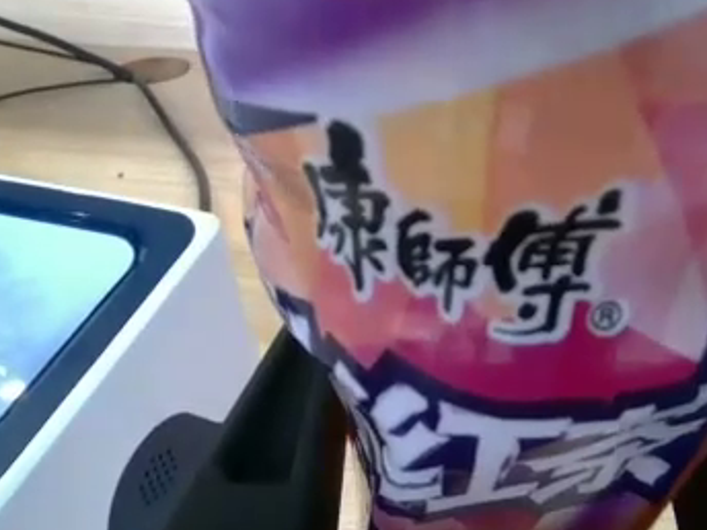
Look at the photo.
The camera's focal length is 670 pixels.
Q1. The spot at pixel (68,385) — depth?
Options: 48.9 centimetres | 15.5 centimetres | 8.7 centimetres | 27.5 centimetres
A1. 15.5 centimetres

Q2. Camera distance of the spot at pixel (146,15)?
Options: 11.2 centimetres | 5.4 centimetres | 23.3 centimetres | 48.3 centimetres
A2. 48.3 centimetres

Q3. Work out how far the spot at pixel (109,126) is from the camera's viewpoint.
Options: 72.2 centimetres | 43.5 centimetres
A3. 43.5 centimetres

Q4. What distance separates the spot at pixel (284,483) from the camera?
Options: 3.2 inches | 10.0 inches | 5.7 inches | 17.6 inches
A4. 3.2 inches

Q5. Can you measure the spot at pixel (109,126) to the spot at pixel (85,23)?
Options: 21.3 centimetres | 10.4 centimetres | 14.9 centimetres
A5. 10.4 centimetres

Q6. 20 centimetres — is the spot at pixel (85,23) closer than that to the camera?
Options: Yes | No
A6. No

